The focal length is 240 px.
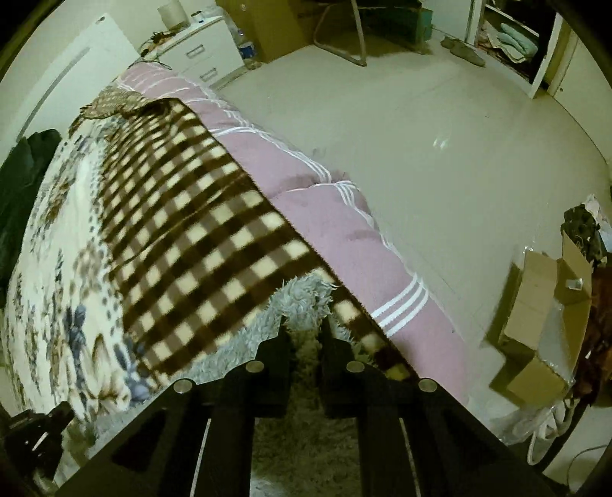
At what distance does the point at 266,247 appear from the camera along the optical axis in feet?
0.70

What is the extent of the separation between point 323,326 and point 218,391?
0.06 meters

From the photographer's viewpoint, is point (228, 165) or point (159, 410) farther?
point (228, 165)

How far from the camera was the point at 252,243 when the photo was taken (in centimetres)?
21.6

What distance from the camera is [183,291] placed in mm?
208

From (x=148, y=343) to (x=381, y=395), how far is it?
23.9 cm

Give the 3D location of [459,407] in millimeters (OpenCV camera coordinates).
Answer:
(49, 47, 50)

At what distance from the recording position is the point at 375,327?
0.19m

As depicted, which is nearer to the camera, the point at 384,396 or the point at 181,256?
the point at 384,396

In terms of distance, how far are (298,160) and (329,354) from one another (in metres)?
0.25

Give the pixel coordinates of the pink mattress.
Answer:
(336, 237)

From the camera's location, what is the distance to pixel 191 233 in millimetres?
225

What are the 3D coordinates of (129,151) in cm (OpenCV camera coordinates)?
(-31.0, -19.2, 29.4)

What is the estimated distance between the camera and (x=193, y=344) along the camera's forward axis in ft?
0.63

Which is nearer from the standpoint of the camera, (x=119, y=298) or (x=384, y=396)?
(x=384, y=396)

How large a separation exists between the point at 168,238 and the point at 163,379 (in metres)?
0.15

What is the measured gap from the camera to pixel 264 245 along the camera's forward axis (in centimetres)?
21.5

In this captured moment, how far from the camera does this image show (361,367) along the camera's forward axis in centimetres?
7.6
